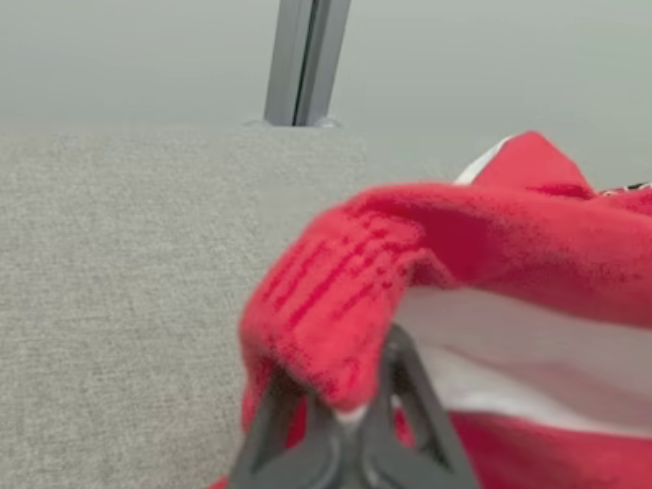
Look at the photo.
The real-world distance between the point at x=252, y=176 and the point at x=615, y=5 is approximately 22 inches.
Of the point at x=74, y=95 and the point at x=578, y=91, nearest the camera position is the point at x=74, y=95.
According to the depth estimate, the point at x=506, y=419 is 5 inches from the camera.
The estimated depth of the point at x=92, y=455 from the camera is 8 inches.
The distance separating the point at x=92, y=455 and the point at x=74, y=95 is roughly 20 inches.
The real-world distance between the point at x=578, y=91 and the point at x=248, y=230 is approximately 24 inches.
